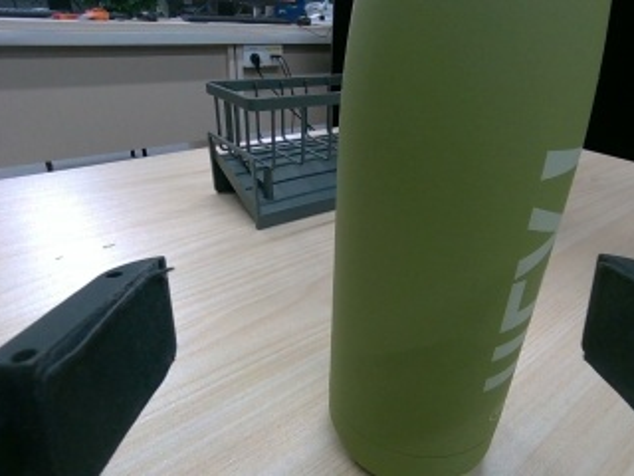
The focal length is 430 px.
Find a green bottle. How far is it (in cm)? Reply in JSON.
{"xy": [472, 72], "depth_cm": 9.3}
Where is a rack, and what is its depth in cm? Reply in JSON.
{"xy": [278, 183], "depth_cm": 39.1}
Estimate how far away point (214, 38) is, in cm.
153.1
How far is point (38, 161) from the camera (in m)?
1.41
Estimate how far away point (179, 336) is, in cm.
23.3
